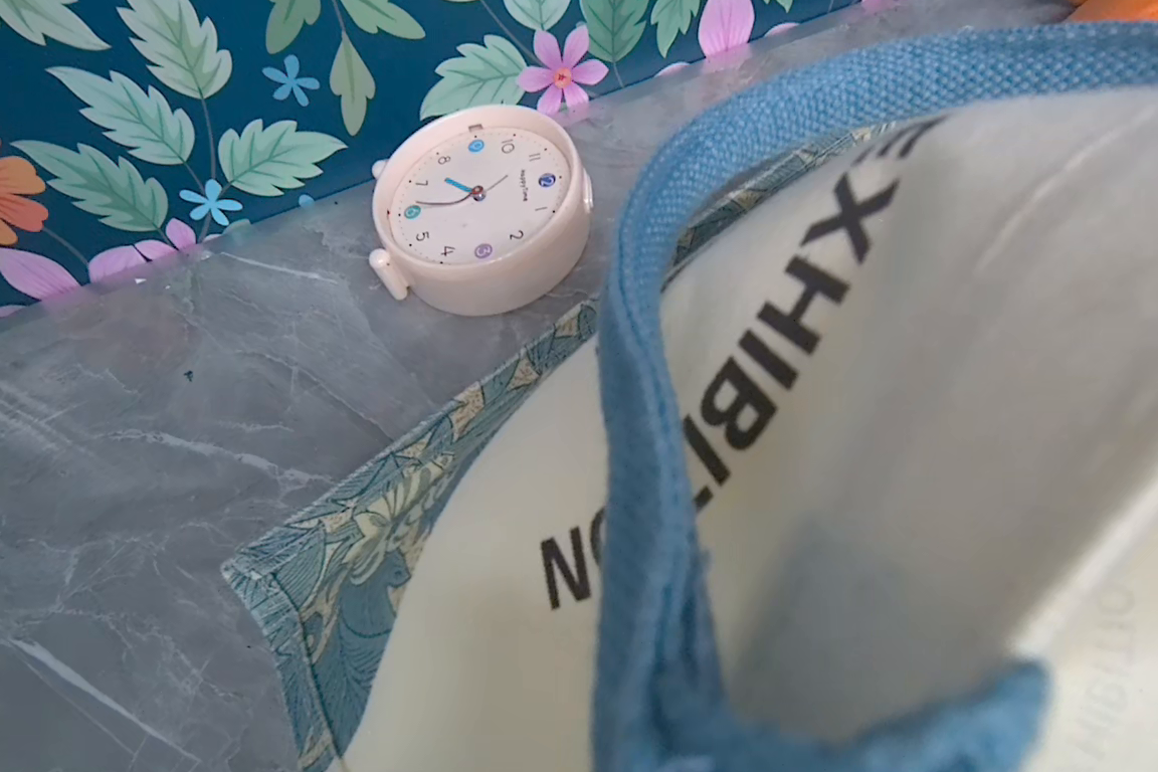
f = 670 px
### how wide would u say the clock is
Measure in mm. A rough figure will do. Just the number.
129

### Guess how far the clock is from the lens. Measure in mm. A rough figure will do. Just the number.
398

